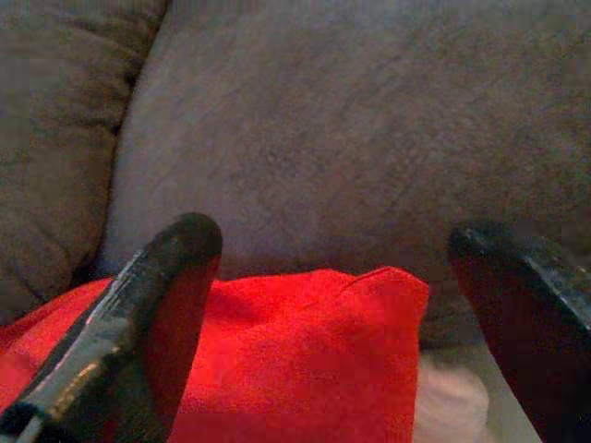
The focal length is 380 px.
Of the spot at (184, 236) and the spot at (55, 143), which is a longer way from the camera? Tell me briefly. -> The spot at (55, 143), I'd say.
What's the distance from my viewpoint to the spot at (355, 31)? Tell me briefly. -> Somewhere near 0.205 metres.
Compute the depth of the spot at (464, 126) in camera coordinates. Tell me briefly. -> Approximately 0.165 metres.
